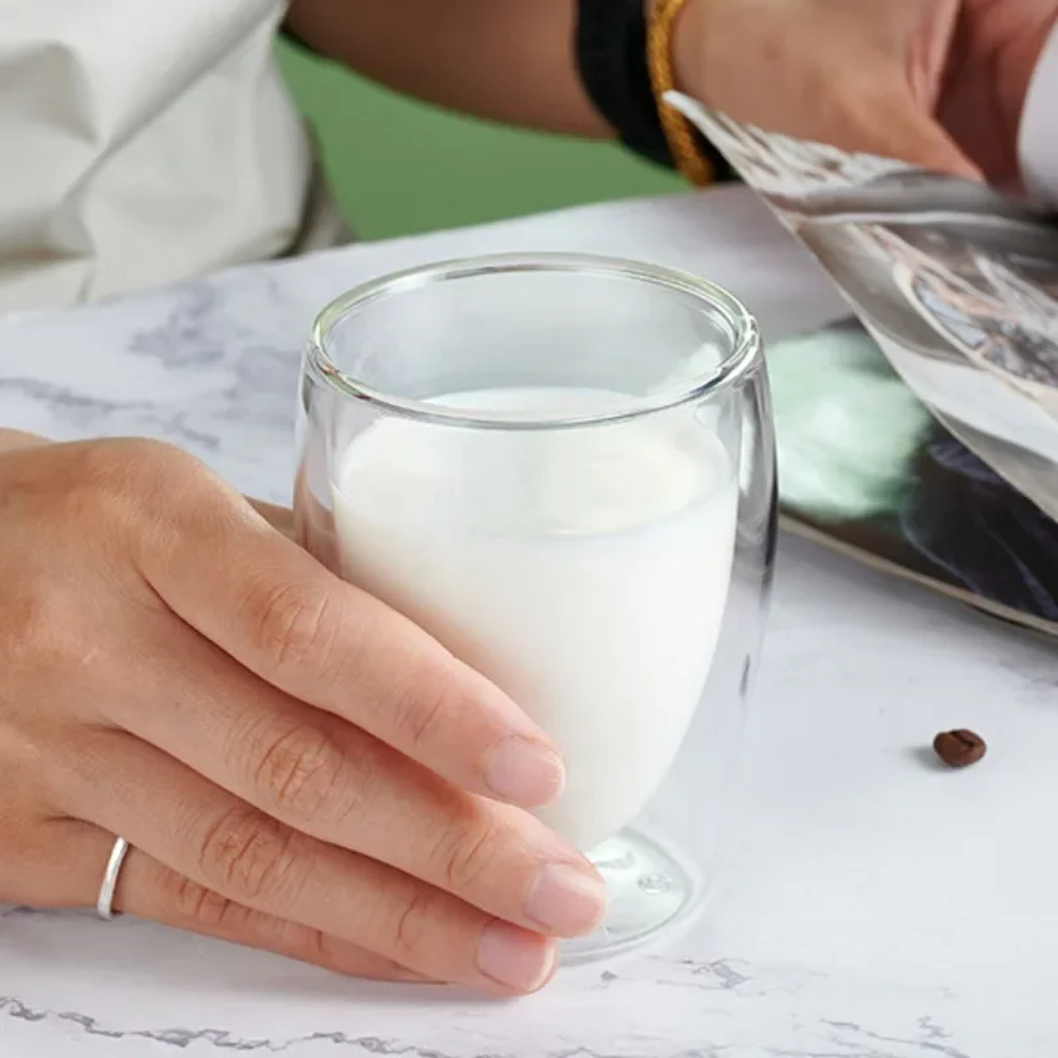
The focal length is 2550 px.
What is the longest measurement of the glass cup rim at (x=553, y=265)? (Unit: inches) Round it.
3 inches
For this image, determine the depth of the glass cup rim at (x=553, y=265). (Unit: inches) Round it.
18 inches
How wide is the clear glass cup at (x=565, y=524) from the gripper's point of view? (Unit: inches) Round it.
3 inches
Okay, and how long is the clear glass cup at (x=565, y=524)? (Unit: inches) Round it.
4 inches
